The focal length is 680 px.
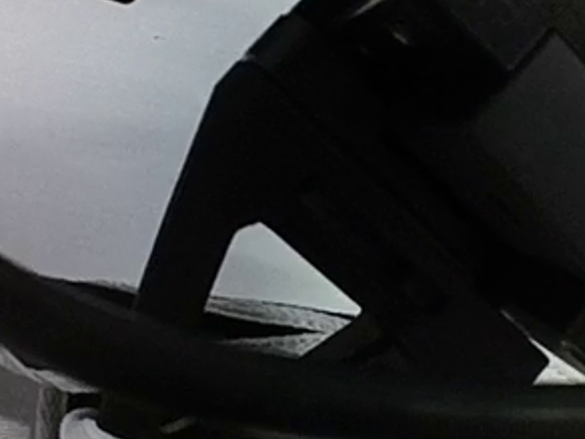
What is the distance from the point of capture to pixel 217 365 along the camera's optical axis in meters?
0.05

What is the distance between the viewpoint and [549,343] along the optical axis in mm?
88

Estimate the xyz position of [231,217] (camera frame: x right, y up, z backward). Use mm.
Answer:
(-8, 0, -95)

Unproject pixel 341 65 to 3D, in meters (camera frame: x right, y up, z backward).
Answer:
(0.007, 0.021, -0.091)

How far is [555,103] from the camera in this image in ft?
0.22

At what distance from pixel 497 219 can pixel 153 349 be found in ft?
0.17

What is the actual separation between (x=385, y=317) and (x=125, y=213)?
13.2 cm

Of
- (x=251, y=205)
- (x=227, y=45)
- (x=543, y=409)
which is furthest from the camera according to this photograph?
(x=227, y=45)

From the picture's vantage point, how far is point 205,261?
0.319 feet

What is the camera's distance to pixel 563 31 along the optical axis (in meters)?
0.07

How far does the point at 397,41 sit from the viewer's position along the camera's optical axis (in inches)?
3.28

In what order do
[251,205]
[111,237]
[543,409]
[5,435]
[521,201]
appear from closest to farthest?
[543,409] < [521,201] < [251,205] < [5,435] < [111,237]

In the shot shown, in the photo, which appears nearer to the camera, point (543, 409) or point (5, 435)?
point (543, 409)

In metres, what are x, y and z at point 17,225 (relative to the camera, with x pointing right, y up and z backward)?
(-0.086, -0.002, -0.202)

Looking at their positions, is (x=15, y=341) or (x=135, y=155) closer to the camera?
(x=15, y=341)

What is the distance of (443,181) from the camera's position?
0.09m

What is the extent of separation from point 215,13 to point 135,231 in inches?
3.95

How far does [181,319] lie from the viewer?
0.10 metres

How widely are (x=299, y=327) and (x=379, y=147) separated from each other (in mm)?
72

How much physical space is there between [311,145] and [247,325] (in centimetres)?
6.6

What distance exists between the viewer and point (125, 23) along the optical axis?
0.25 metres

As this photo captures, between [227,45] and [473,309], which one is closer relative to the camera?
[473,309]

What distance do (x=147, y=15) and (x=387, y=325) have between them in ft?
0.63
